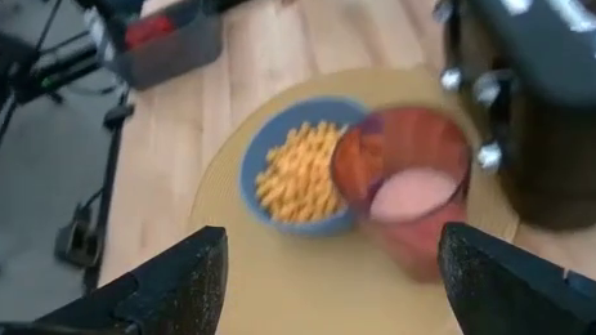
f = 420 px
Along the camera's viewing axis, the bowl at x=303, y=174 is 16.4 inches out.
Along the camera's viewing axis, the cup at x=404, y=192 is 13.0 inches out.
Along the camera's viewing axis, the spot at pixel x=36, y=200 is 83.8 inches out.
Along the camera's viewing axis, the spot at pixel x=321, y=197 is 16.1 inches out.
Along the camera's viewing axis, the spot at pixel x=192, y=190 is 21.4 inches out.
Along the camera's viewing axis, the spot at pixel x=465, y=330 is 3.7 inches out.
